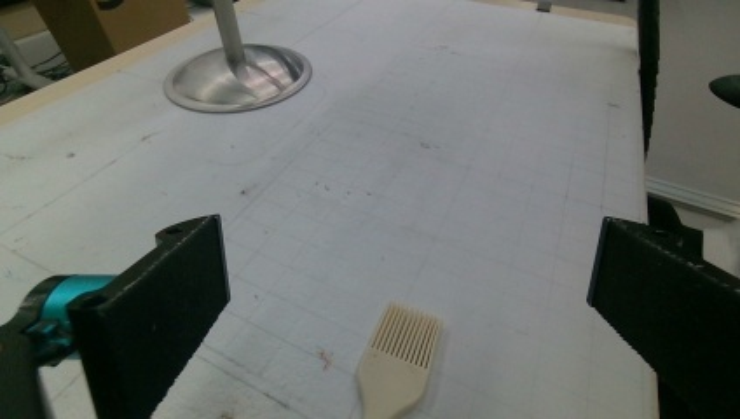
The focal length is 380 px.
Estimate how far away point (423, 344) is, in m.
0.19
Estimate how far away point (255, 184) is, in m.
0.28
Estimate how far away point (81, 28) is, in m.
1.47
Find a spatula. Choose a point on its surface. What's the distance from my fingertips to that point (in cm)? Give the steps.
Where the fingertips would meet: at (402, 233), depth: about 11.4 cm
Spatula: at (400, 360), depth: about 17.9 cm
Forward = object depth - fingertip depth = 17.9 - 11.4 = 6.5 cm
Right of the fingertips: about 0.5 cm
Down from the fingertips: about 6.4 cm
Straight-line distance = sqrt(forward^2 + right^2 + down^2) = sqrt(6.5^2 + 0.5^2 + 6.4^2) = 9.1 cm
